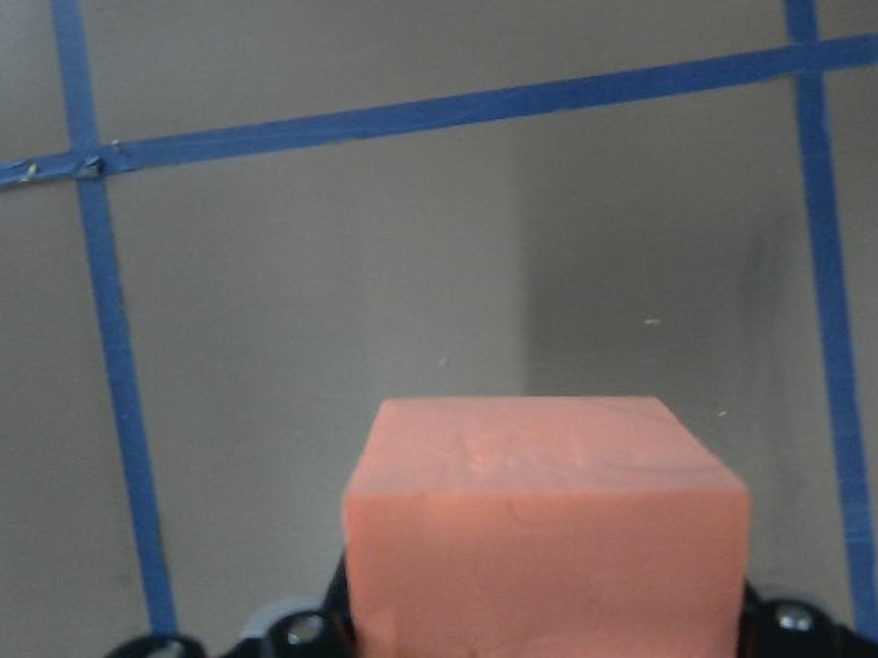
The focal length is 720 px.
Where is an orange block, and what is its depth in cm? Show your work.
Position in the image: (535, 527)
Endpoints: (344, 527), (747, 527)
Span in the image = 747 - 344 = 403 px
Physical span ≈ 5.9 cm
Depth = focal length × physical span / span in the image = 720 × 5.9 / 403 = 10.5 cm
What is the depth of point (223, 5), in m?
0.234
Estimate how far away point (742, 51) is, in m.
0.233
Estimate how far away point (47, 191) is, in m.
0.241
